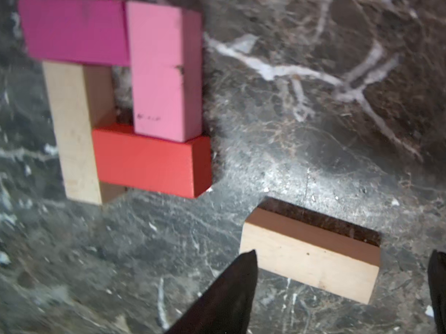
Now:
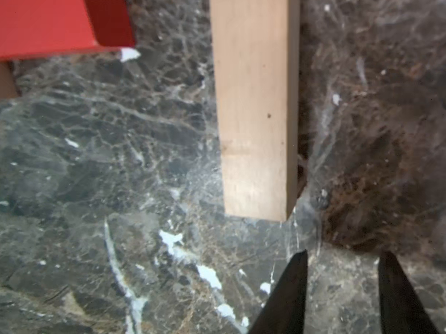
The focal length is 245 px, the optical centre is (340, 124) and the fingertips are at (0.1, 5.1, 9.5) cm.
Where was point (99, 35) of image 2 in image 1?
[195, 191]
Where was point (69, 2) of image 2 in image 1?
[183, 174]
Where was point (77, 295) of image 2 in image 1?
[127, 318]
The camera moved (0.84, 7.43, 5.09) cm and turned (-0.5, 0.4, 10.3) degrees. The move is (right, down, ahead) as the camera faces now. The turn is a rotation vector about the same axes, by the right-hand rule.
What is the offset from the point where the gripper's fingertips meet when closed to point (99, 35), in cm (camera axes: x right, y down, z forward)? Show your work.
Same point in image 1: (195, 191)
Lens distortion: small
Without the rotation = (195, 191) rotated by (0.5, -0.4, -10.3) degrees = (207, 214)
Disparity in y = 214 - 35 = 179 px
Pixels from centre = 214 - 124 = 90 px
Depth = (focal length * move down - pixels from centre * move ahead) / disparity = (245 * 7.43 - 90 * 5.09) / 179 = (1820.35 - 458.1) / 179 = 1362.25 / 179 = 7.6 cm
Right of the camera ~ -7.5 cm
Down from the camera ~ -2.6 cm
From the fingertips = (right, down, depth) - fingertips = (-7.5, -2.6, 7.6) - (0.1, 5.1, 9.5) = (-7.6, -7.7, -1.9) cm
Between the fingers? no
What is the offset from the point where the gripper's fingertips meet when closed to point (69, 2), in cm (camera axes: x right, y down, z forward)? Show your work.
Same point in image 1: (183, 174)
Lens distortion: small
Without the rotation = (183, 174) rotated by (0.5, -0.4, -10.3) degrees = (192, 199)
Disparity in y = 199 - 2 = 197 px
Pixels from centre = 199 - 124 = 75 px
Depth = (focal length * move down - pixels from centre * move ahead) / disparity = (245 * 7.43 - 75 * 5.09) / 197 = (1820.35 - 381.75) / 197 = 1438.6 / 197 = 7.3 cm
Right of the camera ~ -8.1 cm
Down from the camera ~ -3.4 cm
From the fingertips = (right, down, depth) - fingertips = (-8.1, -3.4, 7.3) - (0.1, 5.1, 9.5) = (-8.2, -8.5, -2.2) cm
Between the fingers? no
